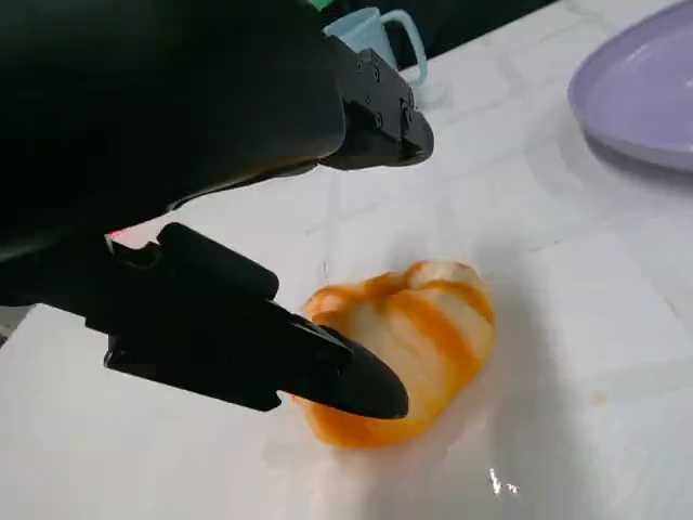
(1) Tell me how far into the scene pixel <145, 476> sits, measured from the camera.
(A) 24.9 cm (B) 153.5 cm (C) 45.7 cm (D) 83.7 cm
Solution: A
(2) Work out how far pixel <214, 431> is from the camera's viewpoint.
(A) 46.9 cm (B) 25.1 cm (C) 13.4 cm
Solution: B
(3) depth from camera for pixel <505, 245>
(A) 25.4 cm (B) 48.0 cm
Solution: A
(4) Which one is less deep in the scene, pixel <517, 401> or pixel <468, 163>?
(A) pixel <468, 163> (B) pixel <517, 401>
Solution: B
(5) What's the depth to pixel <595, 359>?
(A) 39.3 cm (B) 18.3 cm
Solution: B
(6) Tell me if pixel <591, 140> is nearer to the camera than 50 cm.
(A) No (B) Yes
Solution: B
